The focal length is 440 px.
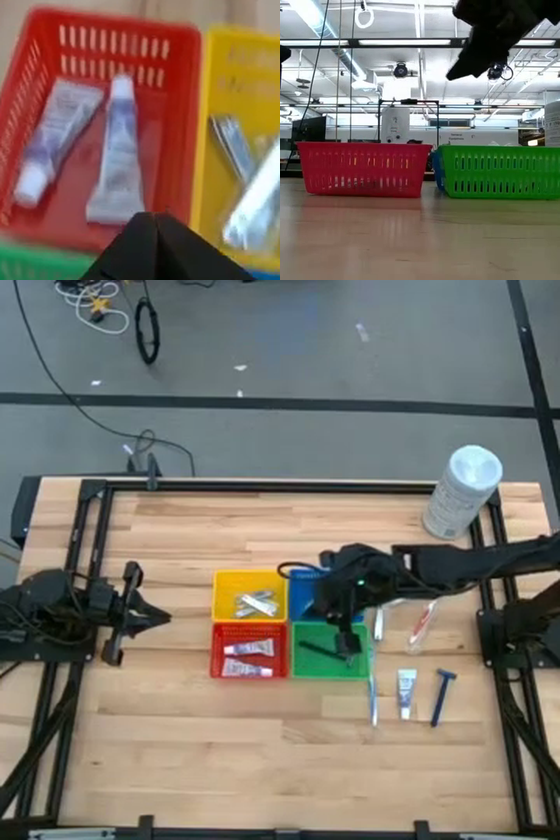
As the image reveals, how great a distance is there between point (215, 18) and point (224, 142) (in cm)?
12.7

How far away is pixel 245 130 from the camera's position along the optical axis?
1.038 feet

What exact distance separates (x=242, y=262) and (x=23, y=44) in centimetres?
18.0

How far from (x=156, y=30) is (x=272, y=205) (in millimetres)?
133

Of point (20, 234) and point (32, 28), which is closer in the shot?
point (20, 234)

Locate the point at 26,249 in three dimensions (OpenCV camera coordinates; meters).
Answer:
(-0.055, 0.053, 0.210)

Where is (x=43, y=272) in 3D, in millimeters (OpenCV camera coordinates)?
(-49, 67, 220)

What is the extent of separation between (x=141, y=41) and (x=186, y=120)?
0.070 metres

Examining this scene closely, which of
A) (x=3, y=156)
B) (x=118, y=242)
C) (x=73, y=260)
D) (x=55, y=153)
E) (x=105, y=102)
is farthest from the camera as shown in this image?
(x=105, y=102)

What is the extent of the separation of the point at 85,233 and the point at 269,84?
164 millimetres

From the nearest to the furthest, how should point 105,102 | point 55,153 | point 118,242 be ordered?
point 118,242 < point 55,153 < point 105,102

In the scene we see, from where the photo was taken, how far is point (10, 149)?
0.260 m

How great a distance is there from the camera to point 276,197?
0.923 feet

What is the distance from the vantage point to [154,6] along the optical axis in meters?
0.375

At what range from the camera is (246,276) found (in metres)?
0.073

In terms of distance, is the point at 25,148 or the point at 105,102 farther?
the point at 105,102

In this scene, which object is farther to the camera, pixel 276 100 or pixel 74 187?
pixel 276 100

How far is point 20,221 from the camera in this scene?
268 millimetres

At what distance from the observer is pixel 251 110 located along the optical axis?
324mm

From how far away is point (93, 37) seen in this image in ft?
0.978

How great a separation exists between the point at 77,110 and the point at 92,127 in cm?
1.6

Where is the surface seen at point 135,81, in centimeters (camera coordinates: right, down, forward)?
(-0.3, -4.2, 32.3)

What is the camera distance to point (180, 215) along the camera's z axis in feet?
0.750
